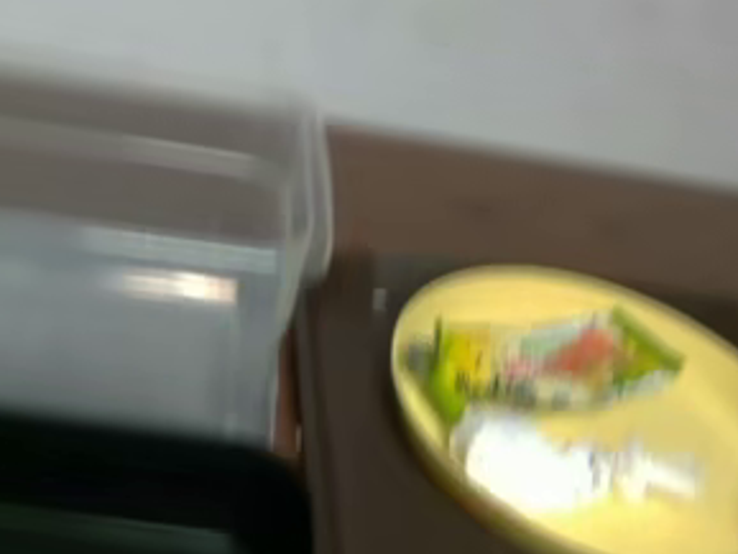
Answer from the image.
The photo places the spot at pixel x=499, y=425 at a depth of 0.326 m.
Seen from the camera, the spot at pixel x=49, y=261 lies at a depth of 0.377 m.
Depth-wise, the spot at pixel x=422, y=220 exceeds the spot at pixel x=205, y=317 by 0.134 m.
